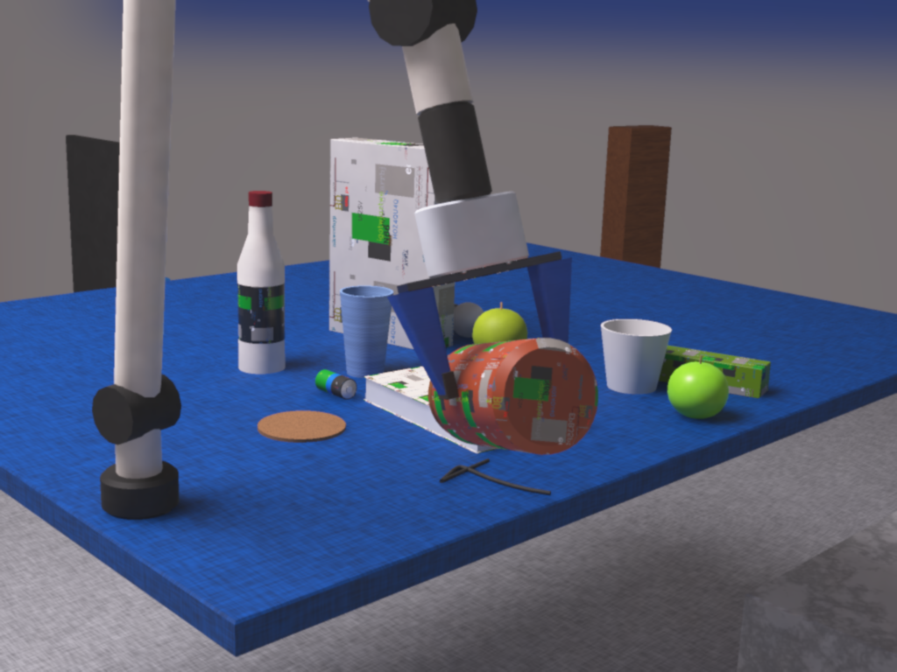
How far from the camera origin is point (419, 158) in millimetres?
1530

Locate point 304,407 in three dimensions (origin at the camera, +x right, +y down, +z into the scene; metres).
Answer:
(-0.170, 0.084, 1.328)

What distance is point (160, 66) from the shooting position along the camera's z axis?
0.906m

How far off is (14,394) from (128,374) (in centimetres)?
43.6

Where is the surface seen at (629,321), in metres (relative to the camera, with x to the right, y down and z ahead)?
(0.236, -0.019, 1.473)

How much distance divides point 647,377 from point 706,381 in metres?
0.125

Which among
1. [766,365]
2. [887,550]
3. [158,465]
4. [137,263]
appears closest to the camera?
[137,263]

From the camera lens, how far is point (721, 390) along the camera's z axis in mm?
1306

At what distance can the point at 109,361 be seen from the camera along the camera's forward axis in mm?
1488

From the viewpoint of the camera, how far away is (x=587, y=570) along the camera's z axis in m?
2.987

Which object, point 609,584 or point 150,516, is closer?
point 150,516

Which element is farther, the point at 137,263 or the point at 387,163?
the point at 387,163

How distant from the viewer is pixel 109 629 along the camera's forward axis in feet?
8.564

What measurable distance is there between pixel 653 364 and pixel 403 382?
12.57 inches

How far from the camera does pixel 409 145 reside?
1.556m

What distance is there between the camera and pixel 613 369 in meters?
1.424

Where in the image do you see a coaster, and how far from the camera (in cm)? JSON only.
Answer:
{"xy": [301, 426], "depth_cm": 124.8}

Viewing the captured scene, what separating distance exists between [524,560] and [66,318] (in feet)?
5.460

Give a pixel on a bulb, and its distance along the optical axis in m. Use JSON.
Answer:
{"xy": [466, 318], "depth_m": 1.647}
